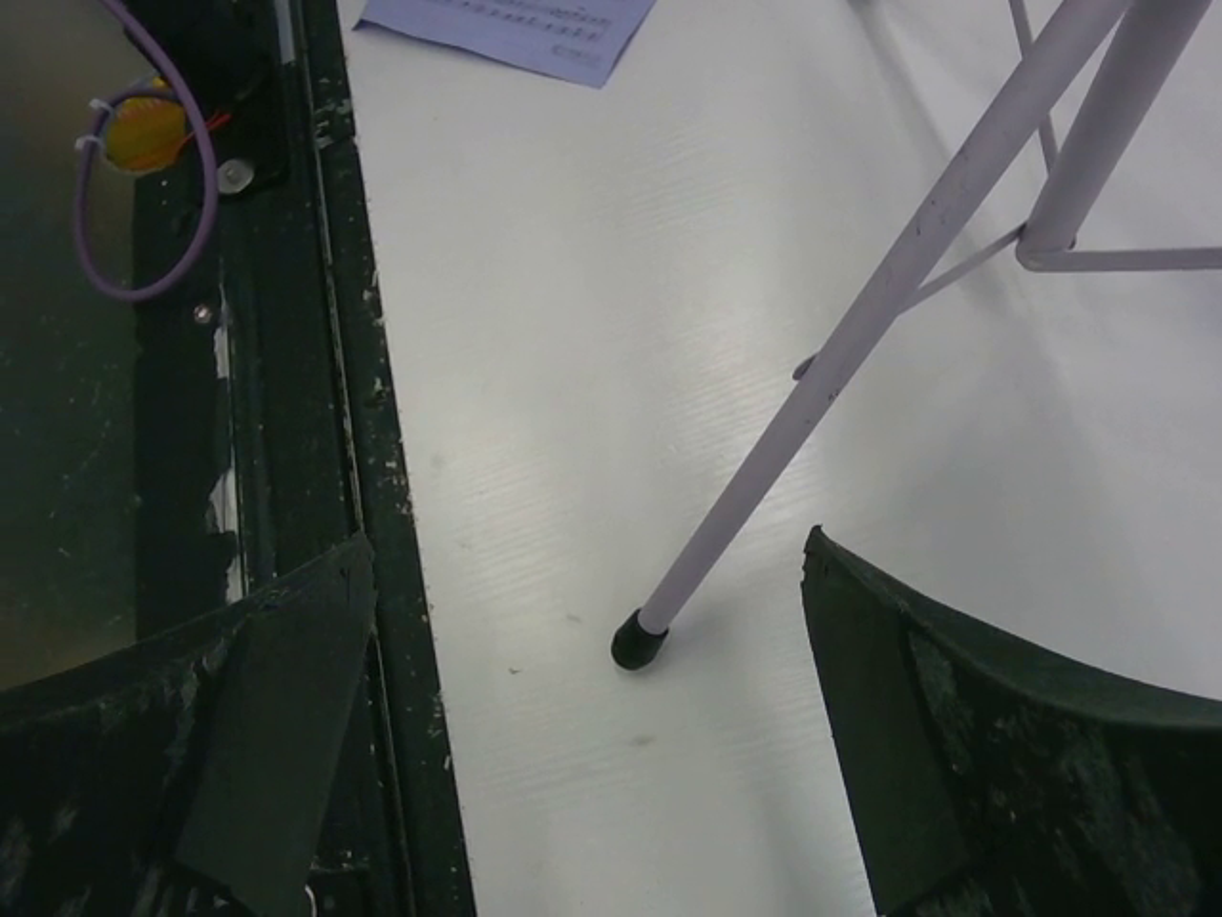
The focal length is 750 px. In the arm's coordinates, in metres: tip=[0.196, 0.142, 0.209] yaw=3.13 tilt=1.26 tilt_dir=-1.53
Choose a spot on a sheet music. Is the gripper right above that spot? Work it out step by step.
Sheet music: pixel (566, 39)
Where the gripper would land: (683, 672)
Gap right in the image ~ -0.056 m
Gap up in the image ~ 0.394 m
Image right, in the arm's axes = (cos(yaw), sin(yaw)) = (cos(3.13), sin(3.13)) = (-1.000, 0.012)
Image up, in the arm's axes = (-sin(yaw), cos(yaw)) = (-0.012, -1.000)
Move = gap right * image right + gap up * image up = -0.056 * (-1.000, 0.012) + 0.394 * (-0.012, -1.000) = (0.051, -0.395) m
New position = tip + move = (0.196, 0.142) + (0.051, -0.395) = (0.247, -0.253) m
Distance to move = sqrt(0.051**2 + (-0.395)**2) = 0.398 m
Lined up (within 0.02 m)? 0.398 >= 0.02, so no
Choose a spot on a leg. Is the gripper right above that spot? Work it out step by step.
Leg: pixel (1028, 106)
Where the gripper would land: (683, 672)
Gap right in the image ~ 0.110 m
Gap up in the image ~ 0.112 m
Image right, in the arm's axes = (cos(yaw), sin(yaw)) = (cos(3.13), sin(3.13)) = (-1.000, 0.012)
Image up, in the arm's axes = (-sin(yaw), cos(yaw)) = (-0.012, -1.000)
Move = gap right * image right + gap up * image up = 0.110 * (-1.000, 0.012) + 0.112 * (-0.012, -1.000) = (-0.111, -0.111) m
New position = tip + move = (0.196, 0.142) + (-0.111, -0.111) = (0.085, 0.031) m
Distance to move = sqrt((-0.111)**2 + (-0.111)**2) = 0.157 m
Lined up (within 0.02 m)? 0.157 >= 0.02, so no
